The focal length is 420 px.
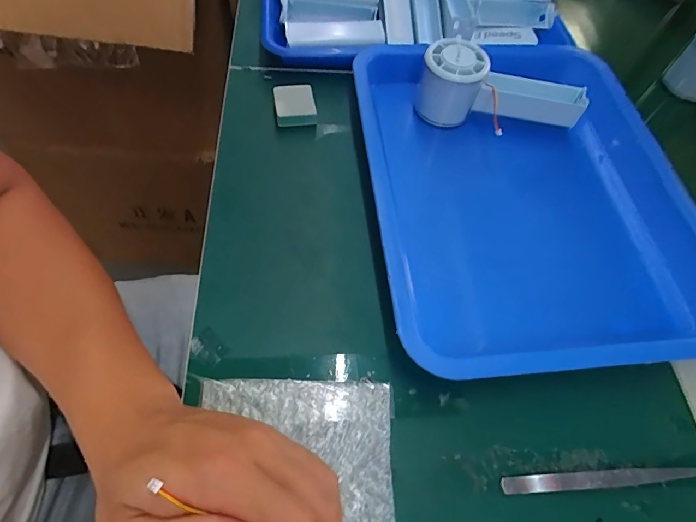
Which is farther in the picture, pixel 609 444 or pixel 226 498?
pixel 609 444

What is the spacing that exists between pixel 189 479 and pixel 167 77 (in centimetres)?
62.4

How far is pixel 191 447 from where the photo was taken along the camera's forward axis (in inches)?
7.48

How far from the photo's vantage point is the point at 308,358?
0.292 m

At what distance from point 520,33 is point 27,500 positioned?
606 mm

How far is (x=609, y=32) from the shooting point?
82.0cm

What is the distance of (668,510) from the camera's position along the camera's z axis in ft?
0.883

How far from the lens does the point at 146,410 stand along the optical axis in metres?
0.230

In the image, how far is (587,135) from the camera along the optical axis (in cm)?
40.0

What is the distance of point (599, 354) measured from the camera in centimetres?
27.4

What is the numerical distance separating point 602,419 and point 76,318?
0.354 meters

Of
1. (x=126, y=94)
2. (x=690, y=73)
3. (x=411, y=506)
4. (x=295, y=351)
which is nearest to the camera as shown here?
(x=411, y=506)

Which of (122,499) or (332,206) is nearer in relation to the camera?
(122,499)

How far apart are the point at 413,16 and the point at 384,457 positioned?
42.1cm

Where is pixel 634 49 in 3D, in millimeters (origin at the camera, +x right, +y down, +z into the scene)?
(600, -442, 882)

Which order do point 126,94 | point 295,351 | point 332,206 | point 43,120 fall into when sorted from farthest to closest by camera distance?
1. point 43,120
2. point 126,94
3. point 332,206
4. point 295,351

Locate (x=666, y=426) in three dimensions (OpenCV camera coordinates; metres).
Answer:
(0.218, 0.113, 0.288)

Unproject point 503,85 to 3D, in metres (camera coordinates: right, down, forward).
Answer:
(0.145, -0.163, 0.392)

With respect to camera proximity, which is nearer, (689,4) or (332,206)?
(332,206)

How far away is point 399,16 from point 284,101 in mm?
166

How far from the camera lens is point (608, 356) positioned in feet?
0.896

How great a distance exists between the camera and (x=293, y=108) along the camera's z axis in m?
0.391

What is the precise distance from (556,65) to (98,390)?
513 mm
